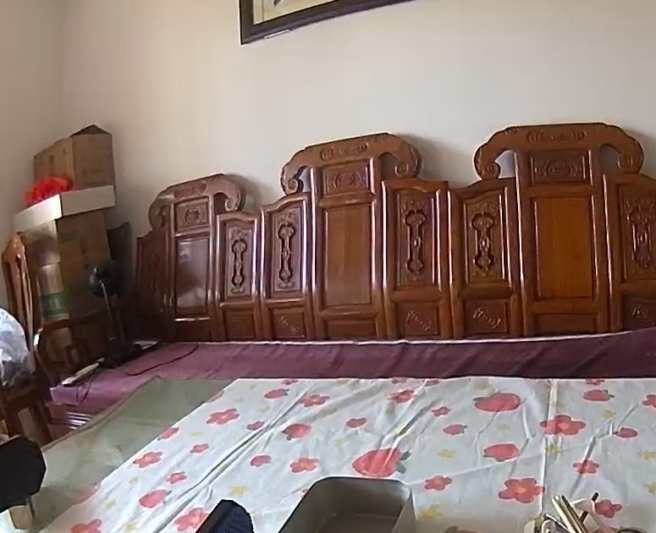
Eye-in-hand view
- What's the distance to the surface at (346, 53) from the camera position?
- ~1.77 meters
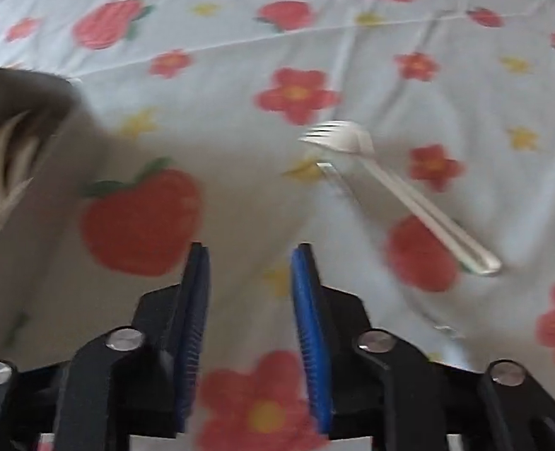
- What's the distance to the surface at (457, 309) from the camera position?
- ~0.22 meters
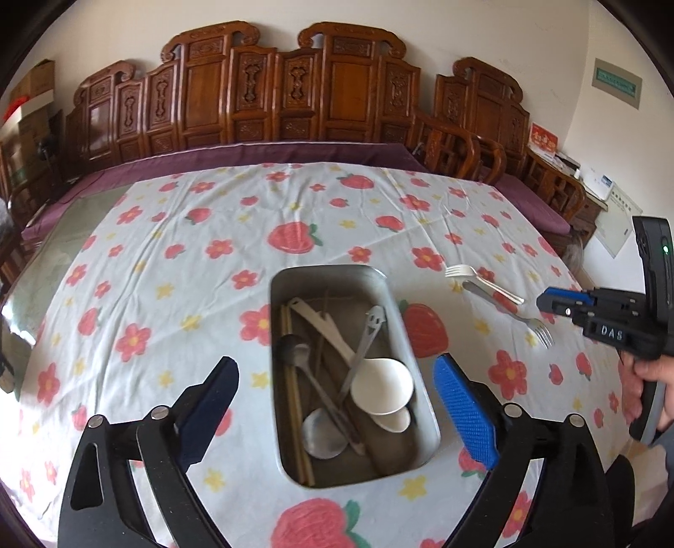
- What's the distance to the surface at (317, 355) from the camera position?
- ~0.26 meters
